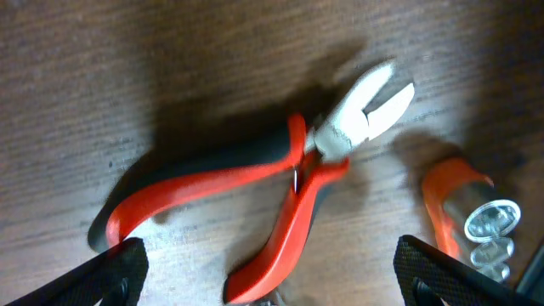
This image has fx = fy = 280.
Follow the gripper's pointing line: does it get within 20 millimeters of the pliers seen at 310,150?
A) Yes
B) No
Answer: B) No
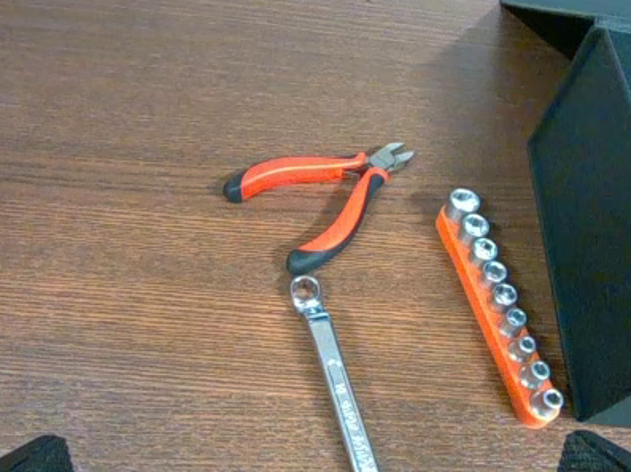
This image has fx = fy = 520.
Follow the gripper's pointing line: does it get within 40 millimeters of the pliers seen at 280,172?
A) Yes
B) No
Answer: A) Yes
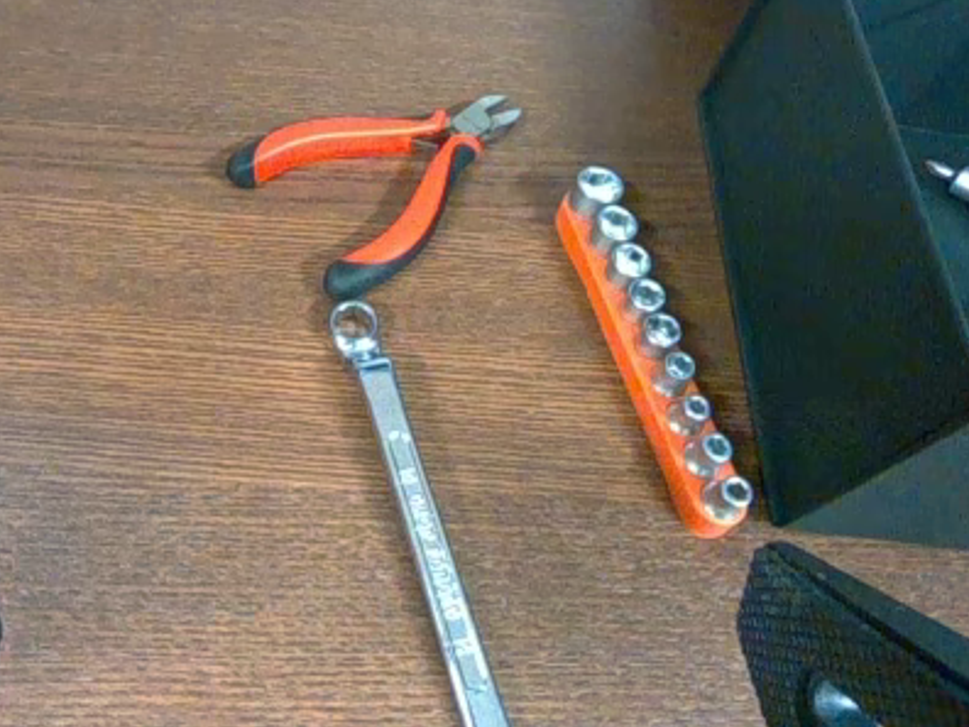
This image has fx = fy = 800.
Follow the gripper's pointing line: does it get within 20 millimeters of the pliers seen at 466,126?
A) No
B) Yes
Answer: A) No
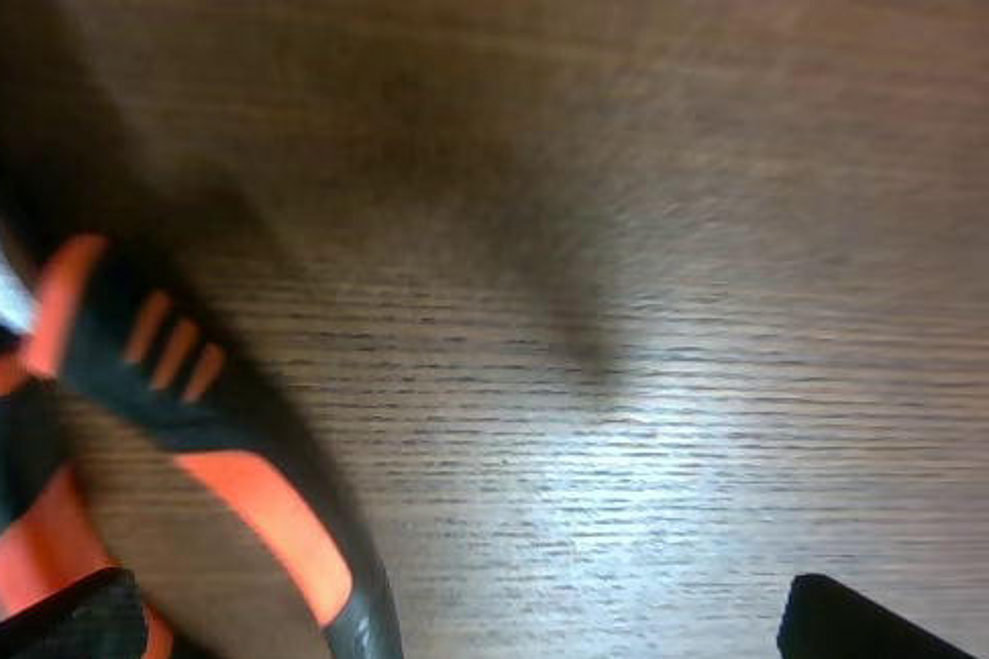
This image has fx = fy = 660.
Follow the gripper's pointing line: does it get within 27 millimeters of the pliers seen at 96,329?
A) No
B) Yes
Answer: A) No
